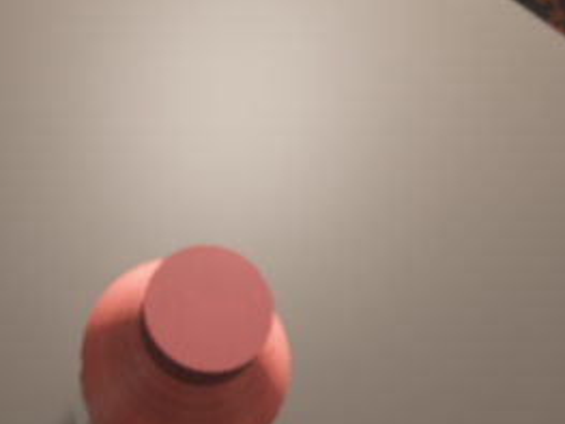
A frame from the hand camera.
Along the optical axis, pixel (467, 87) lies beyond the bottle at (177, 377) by 21.8 centimetres.
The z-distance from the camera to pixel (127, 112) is 36.2 centimetres.
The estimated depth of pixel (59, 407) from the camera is 30.1 centimetres.
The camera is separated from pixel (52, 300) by 31.8 centimetres.
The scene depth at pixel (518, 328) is 36.0 centimetres.
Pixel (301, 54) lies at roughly 39.7 centimetres from the camera.
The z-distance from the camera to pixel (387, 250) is 36.2 centimetres.
